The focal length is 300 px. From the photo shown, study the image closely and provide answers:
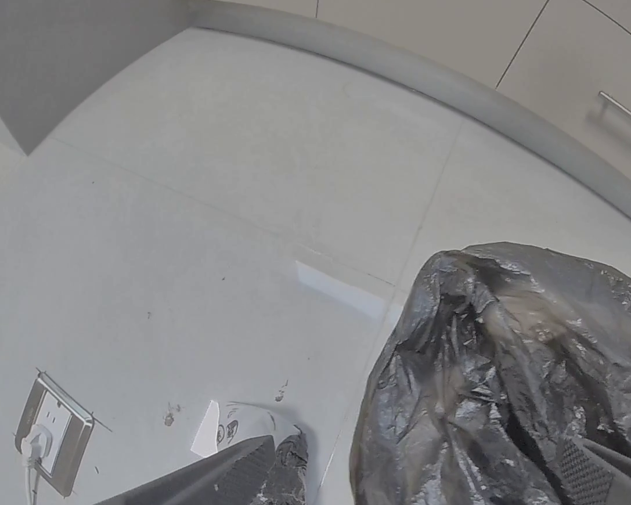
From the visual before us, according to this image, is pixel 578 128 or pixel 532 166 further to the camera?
pixel 532 166

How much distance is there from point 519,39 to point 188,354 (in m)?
0.67

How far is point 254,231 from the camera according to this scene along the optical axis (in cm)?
42.8

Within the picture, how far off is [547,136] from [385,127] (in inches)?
13.85

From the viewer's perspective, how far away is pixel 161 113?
557mm

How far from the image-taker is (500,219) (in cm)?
45.4

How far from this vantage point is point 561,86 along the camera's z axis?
14.94 inches

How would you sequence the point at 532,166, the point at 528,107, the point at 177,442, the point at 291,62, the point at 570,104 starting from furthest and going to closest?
the point at 291,62, the point at 532,166, the point at 528,107, the point at 570,104, the point at 177,442

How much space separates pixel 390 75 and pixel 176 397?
70.7cm

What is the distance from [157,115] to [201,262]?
0.35 metres

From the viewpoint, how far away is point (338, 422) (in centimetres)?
30.6

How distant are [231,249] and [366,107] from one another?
0.38 meters

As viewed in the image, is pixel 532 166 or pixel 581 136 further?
pixel 532 166

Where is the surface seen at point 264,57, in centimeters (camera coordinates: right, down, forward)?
(-13.7, -44.6, 65.6)

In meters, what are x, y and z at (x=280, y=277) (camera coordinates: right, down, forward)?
(-0.045, 0.032, 0.395)

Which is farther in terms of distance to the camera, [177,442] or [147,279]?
[147,279]

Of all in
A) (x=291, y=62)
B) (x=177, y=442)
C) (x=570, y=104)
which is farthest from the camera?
(x=291, y=62)

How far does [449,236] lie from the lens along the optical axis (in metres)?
0.43

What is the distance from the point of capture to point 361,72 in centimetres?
64.0

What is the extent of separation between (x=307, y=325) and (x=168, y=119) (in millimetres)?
468

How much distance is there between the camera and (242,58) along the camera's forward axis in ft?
2.14

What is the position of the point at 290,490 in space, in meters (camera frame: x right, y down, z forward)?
(-0.036, 0.207, 0.223)

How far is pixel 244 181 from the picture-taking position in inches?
18.58
